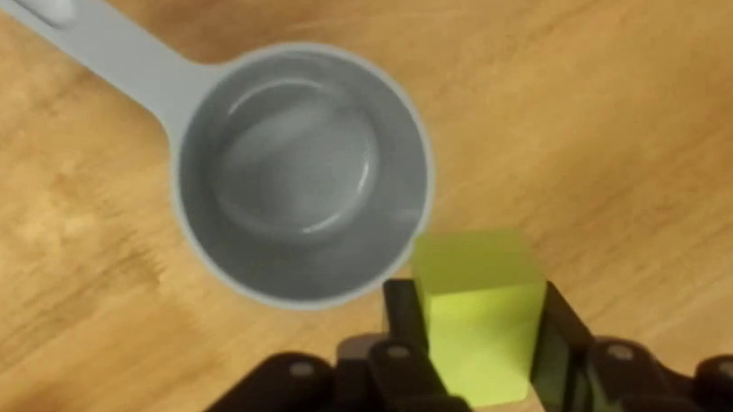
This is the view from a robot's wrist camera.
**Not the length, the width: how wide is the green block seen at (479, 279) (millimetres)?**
28

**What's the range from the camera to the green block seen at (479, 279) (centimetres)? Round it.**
15

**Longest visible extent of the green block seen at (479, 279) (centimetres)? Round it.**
4

